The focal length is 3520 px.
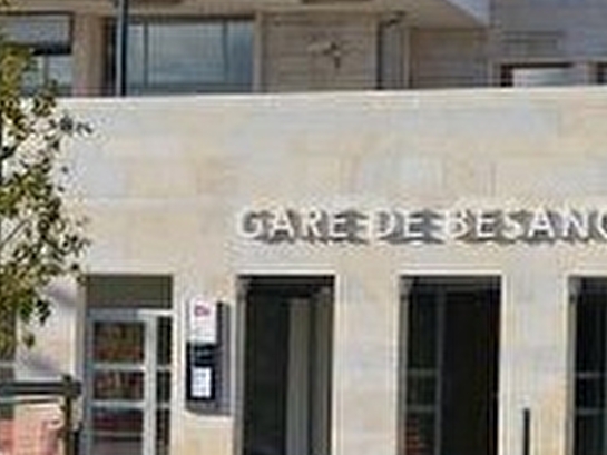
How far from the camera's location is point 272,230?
47.6 m

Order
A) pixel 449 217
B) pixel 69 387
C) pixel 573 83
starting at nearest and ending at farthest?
pixel 69 387 < pixel 449 217 < pixel 573 83

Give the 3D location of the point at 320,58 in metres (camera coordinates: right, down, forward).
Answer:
(0.27, -2.78, 57.98)

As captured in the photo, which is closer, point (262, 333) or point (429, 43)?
point (262, 333)

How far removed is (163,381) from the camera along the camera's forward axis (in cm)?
4832

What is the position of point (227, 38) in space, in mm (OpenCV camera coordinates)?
(-1264, -3160, 58838)

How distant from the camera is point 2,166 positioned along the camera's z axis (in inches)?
1128

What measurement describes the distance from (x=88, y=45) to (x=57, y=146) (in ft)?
92.8

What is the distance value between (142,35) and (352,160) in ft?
40.3

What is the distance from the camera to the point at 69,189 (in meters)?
48.9

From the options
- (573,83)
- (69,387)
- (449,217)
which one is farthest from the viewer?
(573,83)

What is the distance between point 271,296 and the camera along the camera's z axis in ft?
162

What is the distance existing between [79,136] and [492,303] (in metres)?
6.14

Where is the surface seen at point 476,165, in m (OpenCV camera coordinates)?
(2.29, -0.83, 46.90)

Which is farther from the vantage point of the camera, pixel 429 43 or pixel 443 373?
pixel 429 43

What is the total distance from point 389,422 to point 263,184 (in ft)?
12.4

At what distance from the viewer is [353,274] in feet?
155

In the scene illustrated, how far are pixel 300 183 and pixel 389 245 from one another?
161 centimetres

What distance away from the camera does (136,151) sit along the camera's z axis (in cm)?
4877

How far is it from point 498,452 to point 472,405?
217 cm

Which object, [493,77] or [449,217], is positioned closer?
[449,217]

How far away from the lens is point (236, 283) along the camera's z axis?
4787cm

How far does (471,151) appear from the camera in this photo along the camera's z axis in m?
47.0
